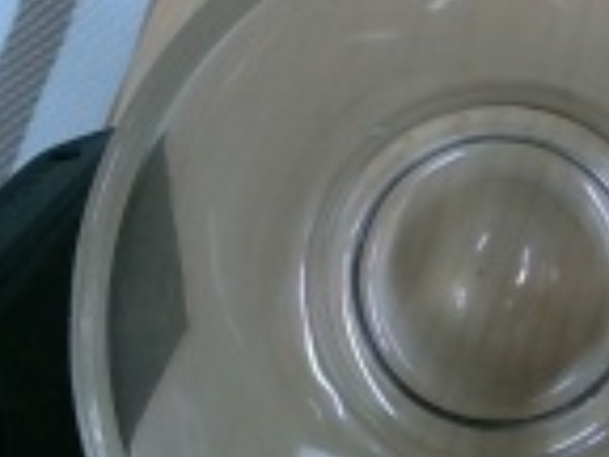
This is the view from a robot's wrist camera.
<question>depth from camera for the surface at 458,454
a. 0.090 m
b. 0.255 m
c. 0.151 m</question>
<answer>c</answer>
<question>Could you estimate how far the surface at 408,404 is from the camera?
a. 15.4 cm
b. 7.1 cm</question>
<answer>a</answer>
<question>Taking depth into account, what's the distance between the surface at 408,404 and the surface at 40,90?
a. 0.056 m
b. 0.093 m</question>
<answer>b</answer>
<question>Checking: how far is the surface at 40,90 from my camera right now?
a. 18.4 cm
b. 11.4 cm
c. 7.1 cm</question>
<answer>a</answer>
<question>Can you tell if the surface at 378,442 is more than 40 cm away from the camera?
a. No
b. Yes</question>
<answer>a</answer>
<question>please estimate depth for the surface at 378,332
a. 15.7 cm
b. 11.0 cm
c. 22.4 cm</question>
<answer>a</answer>
